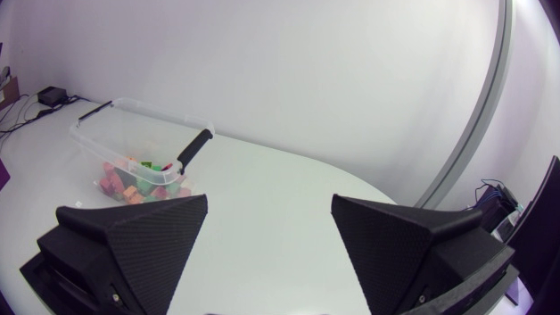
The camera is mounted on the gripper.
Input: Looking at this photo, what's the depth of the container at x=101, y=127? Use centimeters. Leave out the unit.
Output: 32.3
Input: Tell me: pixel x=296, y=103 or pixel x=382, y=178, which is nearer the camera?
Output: pixel x=296, y=103
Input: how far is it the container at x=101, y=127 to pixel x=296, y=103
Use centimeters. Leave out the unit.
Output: 56.7
